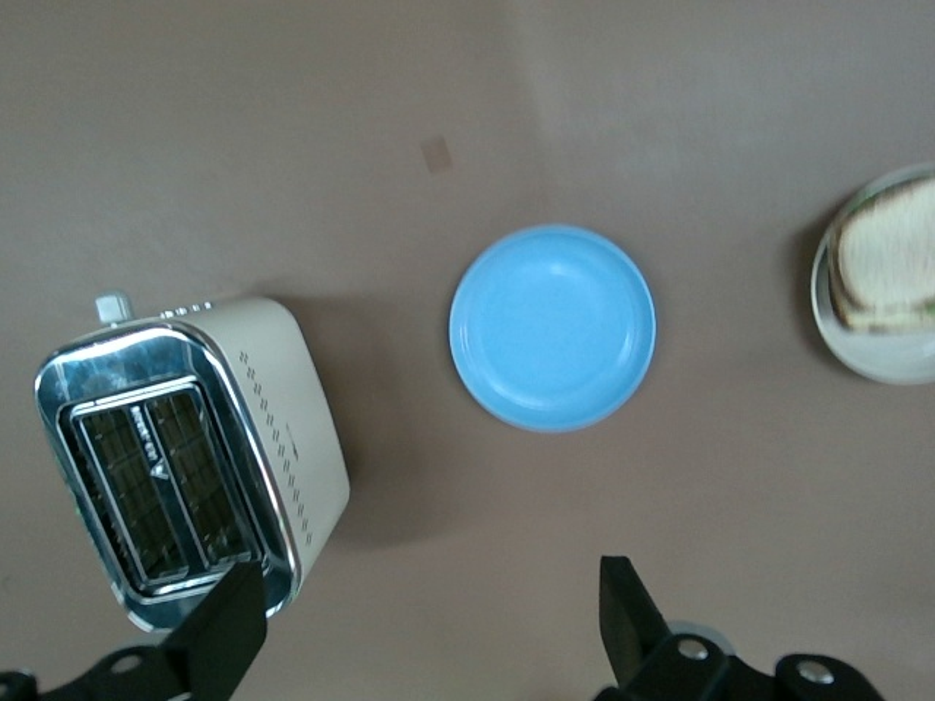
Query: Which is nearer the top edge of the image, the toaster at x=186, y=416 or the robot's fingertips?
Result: the toaster at x=186, y=416
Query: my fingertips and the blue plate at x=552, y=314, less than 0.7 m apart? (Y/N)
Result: Y
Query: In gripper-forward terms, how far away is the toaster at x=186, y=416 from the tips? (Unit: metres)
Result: 0.26
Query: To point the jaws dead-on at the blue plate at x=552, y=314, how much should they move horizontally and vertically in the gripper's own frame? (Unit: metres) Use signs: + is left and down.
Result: [-0.09, -0.07]
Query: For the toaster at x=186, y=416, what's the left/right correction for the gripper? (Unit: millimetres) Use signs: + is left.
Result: 203
